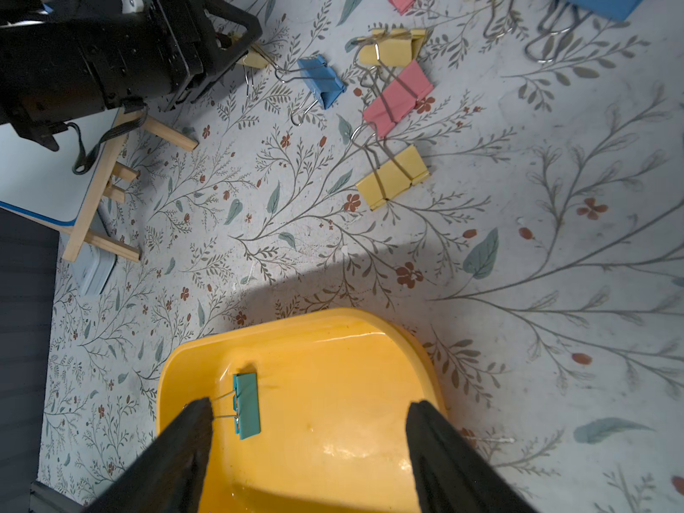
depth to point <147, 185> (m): 0.419
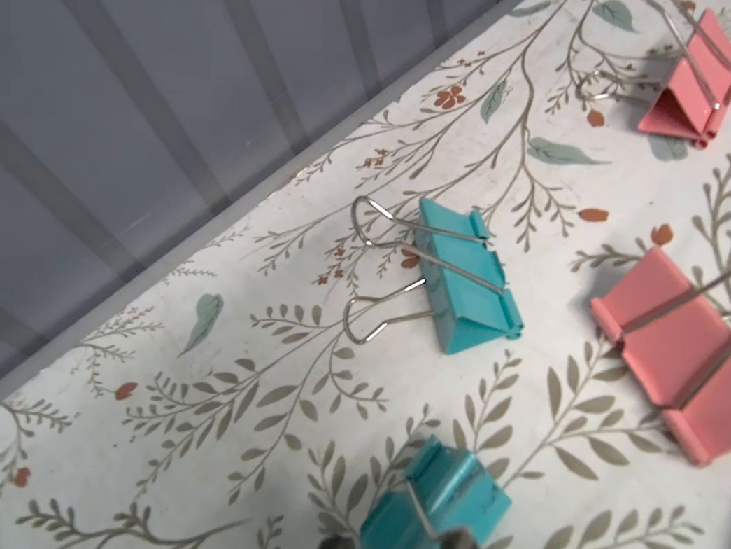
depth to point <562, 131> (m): 0.197
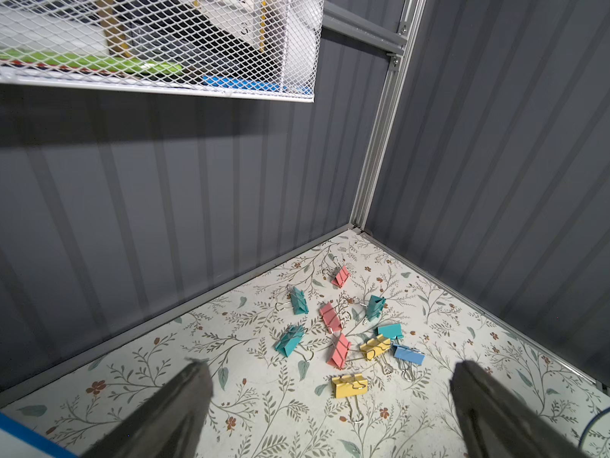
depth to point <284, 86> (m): 0.295
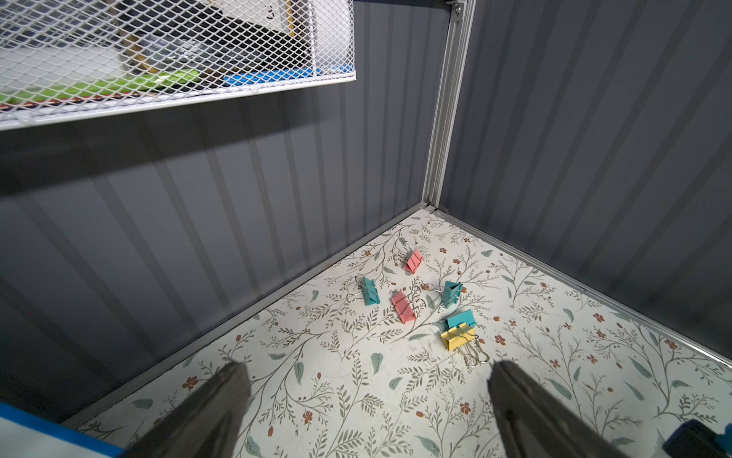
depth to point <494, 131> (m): 0.599
